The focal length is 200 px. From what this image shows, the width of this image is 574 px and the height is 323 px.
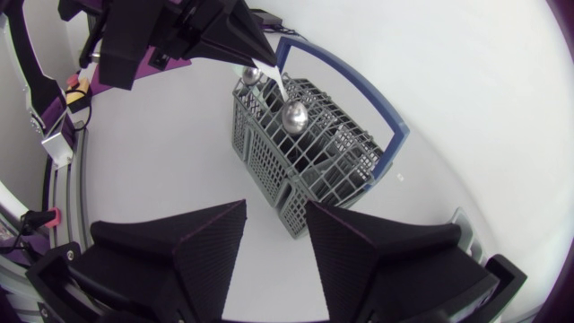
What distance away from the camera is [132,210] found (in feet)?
0.878

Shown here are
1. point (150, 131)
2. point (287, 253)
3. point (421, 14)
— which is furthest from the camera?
point (421, 14)

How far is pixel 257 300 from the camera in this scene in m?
0.223

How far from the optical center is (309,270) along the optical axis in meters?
0.276

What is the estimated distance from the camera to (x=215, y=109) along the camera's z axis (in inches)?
17.35

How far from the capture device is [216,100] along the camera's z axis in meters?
0.459

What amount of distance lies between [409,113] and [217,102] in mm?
651

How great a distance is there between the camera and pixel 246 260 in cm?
27.4

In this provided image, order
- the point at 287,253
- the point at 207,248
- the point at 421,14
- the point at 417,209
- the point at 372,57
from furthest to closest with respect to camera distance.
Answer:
1. the point at 372,57
2. the point at 421,14
3. the point at 417,209
4. the point at 287,253
5. the point at 207,248

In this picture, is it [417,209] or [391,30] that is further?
[391,30]

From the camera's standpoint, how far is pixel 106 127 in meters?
0.342

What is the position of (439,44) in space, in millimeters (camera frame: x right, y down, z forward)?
(542, -361, 457)

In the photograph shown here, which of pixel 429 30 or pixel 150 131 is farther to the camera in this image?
pixel 429 30

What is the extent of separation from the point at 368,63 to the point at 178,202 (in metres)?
0.786

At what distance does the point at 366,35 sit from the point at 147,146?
811 millimetres

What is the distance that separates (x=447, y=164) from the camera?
0.544 m

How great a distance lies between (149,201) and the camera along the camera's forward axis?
288 millimetres

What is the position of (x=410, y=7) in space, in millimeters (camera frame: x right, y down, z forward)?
(471, -515, 479)

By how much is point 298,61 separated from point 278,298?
728 mm

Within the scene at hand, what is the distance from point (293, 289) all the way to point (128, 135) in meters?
0.425

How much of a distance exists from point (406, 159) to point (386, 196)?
173mm

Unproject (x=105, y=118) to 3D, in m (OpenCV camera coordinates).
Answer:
(-0.414, -0.077, 0.352)

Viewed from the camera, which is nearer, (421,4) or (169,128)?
(169,128)
